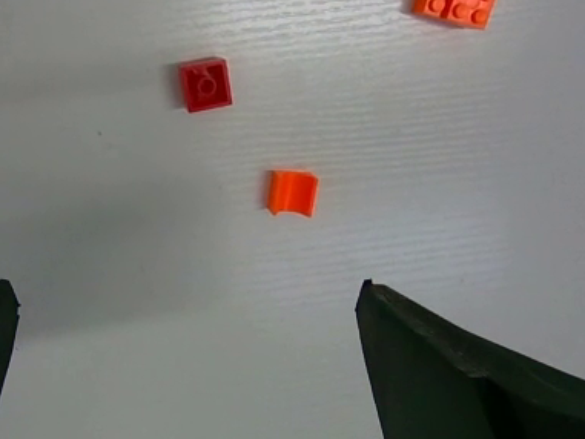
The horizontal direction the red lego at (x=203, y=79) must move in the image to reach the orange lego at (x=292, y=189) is right.
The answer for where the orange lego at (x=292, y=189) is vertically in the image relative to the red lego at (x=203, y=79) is down.
